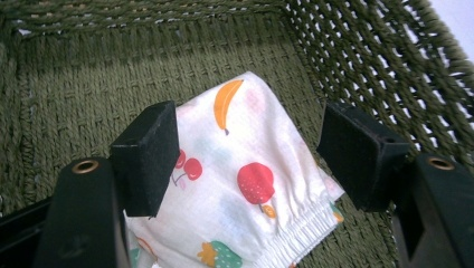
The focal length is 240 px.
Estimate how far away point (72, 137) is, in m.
0.183
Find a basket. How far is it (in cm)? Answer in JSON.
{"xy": [103, 57], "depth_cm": 21.0}
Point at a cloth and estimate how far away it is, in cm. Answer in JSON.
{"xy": [246, 214], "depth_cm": 16.6}
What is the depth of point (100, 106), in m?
0.196
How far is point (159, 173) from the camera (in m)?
0.088
